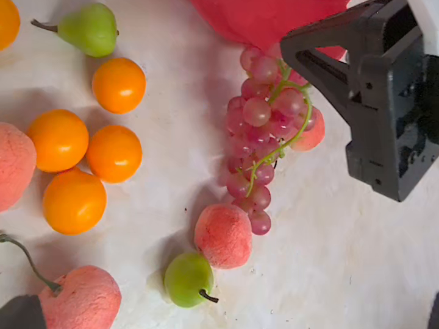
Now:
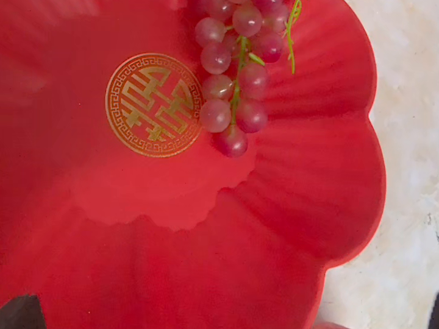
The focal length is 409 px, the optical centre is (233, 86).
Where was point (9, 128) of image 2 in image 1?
out of view
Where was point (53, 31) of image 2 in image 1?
out of view
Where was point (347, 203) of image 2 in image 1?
hidden
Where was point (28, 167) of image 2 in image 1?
out of view
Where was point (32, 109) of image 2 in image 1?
out of view
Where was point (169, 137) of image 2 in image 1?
out of view
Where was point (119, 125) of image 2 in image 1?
out of view
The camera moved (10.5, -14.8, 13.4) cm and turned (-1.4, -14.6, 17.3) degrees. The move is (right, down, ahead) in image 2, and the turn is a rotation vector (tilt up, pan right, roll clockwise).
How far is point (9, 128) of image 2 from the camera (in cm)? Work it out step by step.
In image 1: out of view, so can't triangulate
Depth ≈ 19.6 cm
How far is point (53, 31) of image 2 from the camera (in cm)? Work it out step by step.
In image 1: out of view, so can't triangulate
Depth ≈ 22.5 cm
